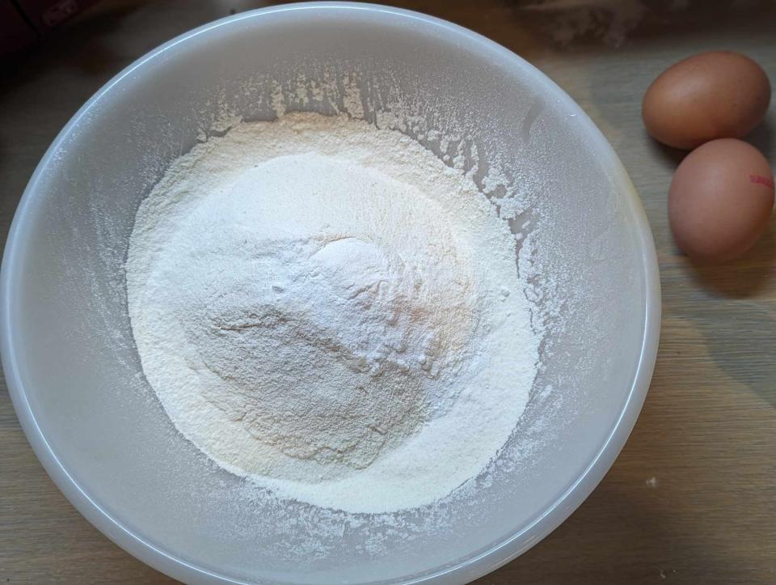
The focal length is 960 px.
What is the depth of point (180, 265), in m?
0.411
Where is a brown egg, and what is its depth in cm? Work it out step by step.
Position in the image: (706, 99)
Edge pixels: (643, 117), (768, 82)
Size in pixels = √((768 − 643)² + (117 − 82)²) = 130 px
Physical size ≈ 5.7 cm
Depth = focal length × physical size ÷ size in pixels = 960 × 5.7 ÷ 130 = 42.1 cm
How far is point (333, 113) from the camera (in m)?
0.443
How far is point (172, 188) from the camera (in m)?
0.428
